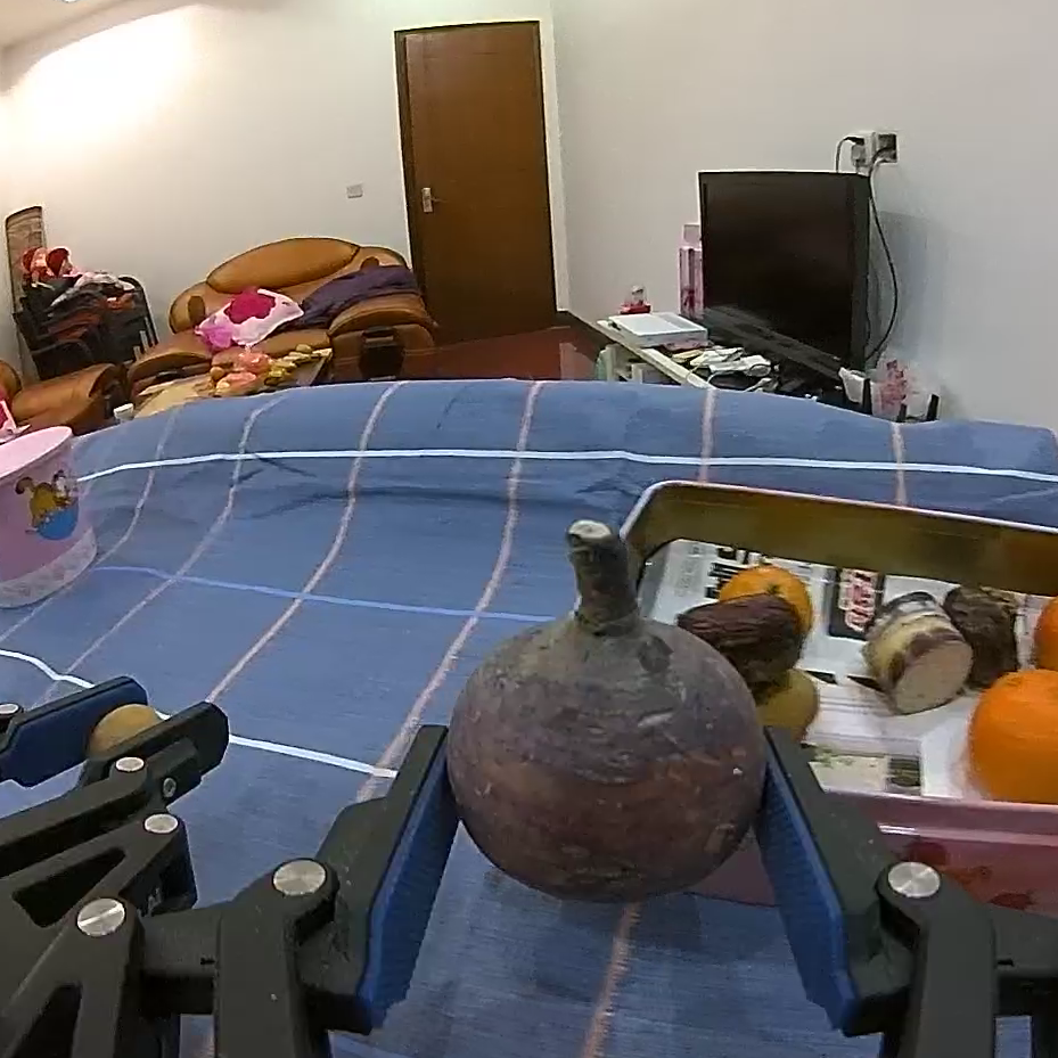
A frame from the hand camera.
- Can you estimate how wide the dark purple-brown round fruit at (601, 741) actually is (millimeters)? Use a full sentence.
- The real width of the dark purple-brown round fruit at (601, 741) is roughly 46mm.
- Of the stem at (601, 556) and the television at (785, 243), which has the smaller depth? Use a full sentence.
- In the comparison between the stem at (601, 556) and the television at (785, 243), the closer to the camera is the stem.
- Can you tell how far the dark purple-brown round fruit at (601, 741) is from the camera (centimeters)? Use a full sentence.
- From the viewpoint of this photo, the dark purple-brown round fruit at (601, 741) is 9.1cm away.
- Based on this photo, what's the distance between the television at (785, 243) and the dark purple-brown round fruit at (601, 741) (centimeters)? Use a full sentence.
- The segment joining the television at (785, 243) and the dark purple-brown round fruit at (601, 741) has a length of 177.3cm.
